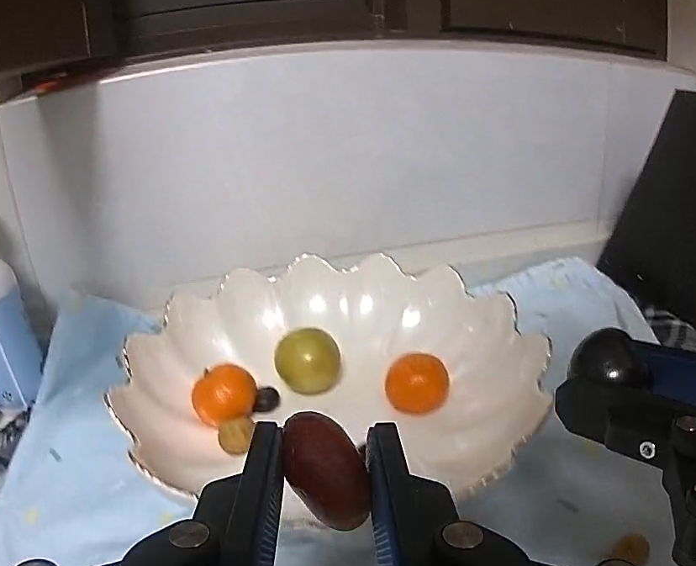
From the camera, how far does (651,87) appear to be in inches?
19.95

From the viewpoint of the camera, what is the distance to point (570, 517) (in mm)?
269

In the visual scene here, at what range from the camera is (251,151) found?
0.414 metres

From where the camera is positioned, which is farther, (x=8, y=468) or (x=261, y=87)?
(x=261, y=87)

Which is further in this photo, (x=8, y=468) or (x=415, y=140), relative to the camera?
(x=415, y=140)

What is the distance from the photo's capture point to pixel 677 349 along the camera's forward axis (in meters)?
0.148

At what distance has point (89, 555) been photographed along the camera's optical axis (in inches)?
9.79

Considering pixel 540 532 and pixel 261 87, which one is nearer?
pixel 540 532

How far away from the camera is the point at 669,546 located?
23.6cm

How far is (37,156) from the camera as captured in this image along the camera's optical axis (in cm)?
35.4

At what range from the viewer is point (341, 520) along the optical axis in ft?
0.367

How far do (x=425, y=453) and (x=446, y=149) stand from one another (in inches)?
11.01

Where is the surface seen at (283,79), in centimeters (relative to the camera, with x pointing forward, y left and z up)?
(39.5, 5.1, 16.6)

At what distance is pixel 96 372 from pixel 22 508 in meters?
0.150

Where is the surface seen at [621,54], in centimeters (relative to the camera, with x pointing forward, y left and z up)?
(54.9, -35.2, 29.5)

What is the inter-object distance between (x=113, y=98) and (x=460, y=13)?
349 mm

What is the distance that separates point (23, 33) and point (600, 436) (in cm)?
33.4

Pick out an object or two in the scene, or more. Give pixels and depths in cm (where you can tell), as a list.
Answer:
- dark red oval fruit (325,473): 11.2 cm
- white scalloped bowl (489,341): 37.1 cm
- small yellow-brown fruit (628,548)
